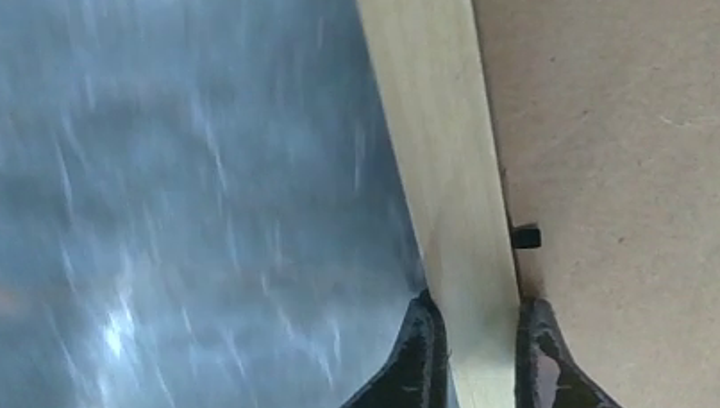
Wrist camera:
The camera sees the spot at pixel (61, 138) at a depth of 13.7 centimeters.
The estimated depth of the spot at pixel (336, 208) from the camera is 14.3 centimeters.
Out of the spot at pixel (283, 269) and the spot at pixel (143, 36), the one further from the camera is the spot at pixel (283, 269).
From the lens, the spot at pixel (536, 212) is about 14.7 centimeters away.
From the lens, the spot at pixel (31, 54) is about 12.9 centimeters away.
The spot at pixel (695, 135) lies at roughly 13.6 centimeters from the camera.
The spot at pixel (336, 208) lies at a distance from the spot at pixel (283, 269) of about 1.7 centimeters.
